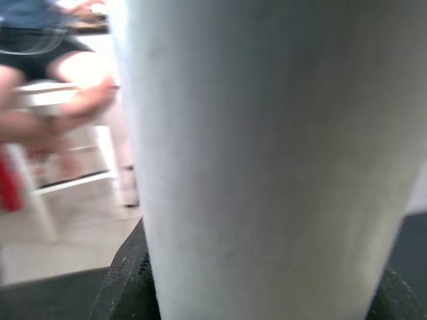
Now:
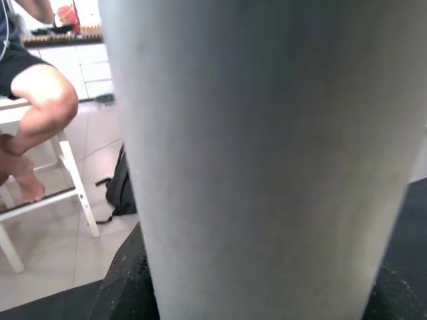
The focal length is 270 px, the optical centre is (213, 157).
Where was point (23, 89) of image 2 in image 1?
[69, 74]
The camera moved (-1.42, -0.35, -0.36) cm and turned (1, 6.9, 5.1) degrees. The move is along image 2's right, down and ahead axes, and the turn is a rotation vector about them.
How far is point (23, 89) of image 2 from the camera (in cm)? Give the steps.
In image 1: (69, 74)
Lens distortion: small
Without the rotation = (69, 74) rotated by (-1, -6.9, -5.1) degrees = (18, 88)
Disparity in x = 18 - 23 = -5 px, too small to triangulate
Estimated depth ≈ 82.8 cm
